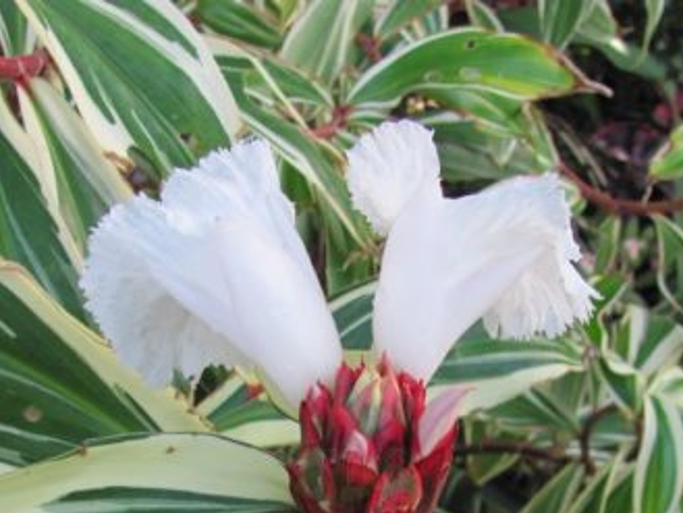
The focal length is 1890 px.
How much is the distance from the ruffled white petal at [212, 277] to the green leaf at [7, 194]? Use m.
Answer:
around 0.157 meters
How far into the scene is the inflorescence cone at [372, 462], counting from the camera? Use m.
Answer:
around 0.516 meters
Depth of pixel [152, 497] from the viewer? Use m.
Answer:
around 0.537 meters
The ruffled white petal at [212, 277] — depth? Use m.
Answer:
around 0.527 meters
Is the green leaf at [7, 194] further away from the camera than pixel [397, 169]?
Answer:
yep
